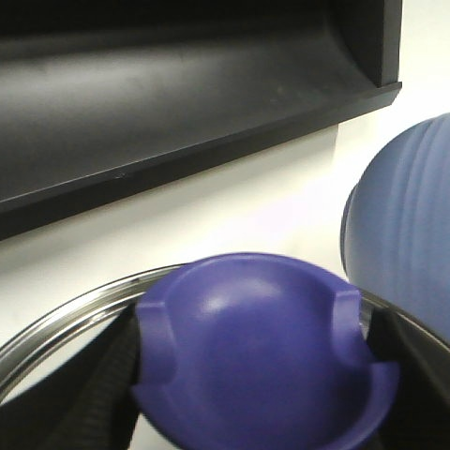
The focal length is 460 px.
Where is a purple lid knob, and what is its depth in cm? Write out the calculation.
Location: (259, 361)
Opposite edges: (142, 351), (369, 351)
Size in the image = 369 − 142 = 227 px
Actual size ≈ 4.9 cm
Depth = focal length × actual size / size in the image = 460 × 4.9 / 227 = 9.9 cm
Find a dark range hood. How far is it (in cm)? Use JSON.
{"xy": [98, 102], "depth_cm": 28.6}
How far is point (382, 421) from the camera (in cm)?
8.6
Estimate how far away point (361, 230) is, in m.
0.222
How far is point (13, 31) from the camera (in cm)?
26.3
